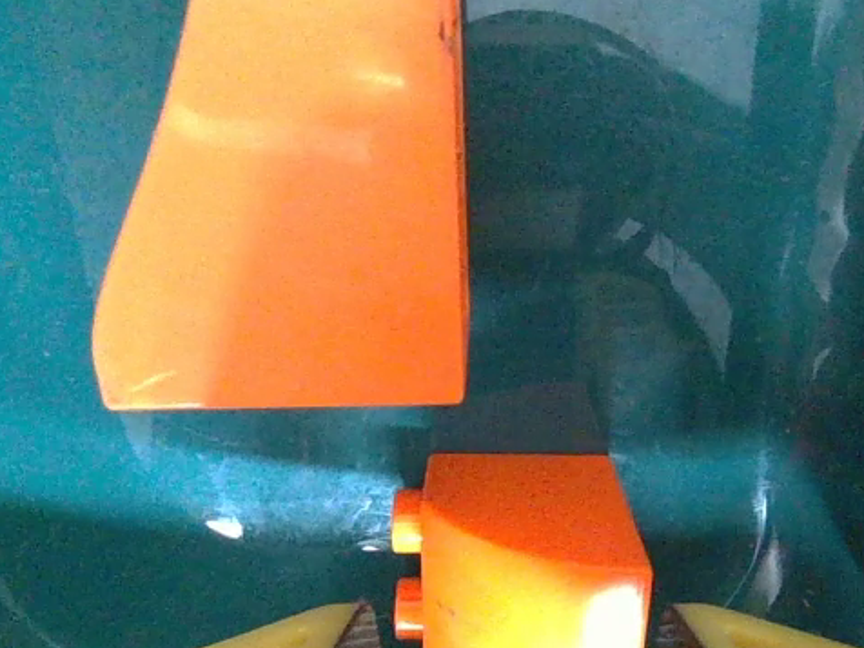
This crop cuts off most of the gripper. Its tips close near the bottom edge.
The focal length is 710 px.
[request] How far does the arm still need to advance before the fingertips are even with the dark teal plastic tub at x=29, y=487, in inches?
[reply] 0.9in.
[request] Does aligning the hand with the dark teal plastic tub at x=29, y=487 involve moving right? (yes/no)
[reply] No.
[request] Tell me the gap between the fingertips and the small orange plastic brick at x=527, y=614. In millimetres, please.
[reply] 7mm.
